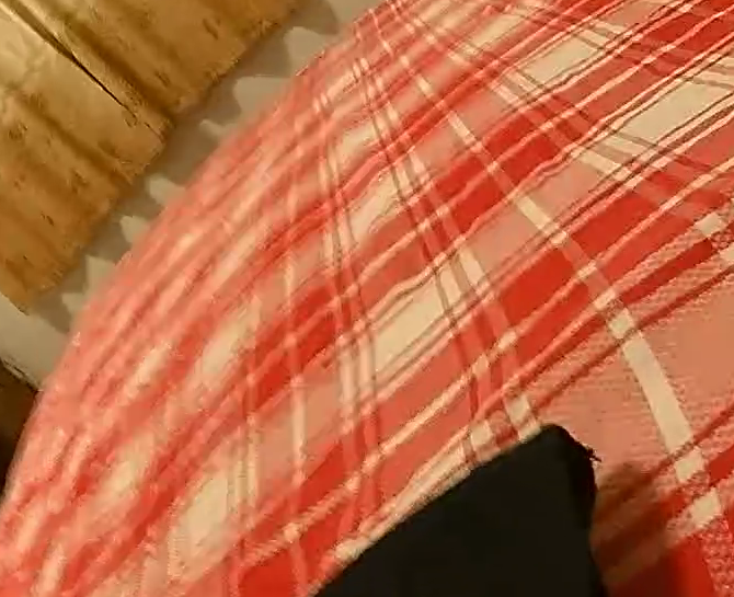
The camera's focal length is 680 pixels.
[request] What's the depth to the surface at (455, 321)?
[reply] 30 cm
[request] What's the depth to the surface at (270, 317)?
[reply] 50 cm
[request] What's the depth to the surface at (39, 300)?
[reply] 253 cm
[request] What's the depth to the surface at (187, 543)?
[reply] 39 cm
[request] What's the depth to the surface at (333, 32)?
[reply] 219 cm
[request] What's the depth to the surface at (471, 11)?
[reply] 71 cm
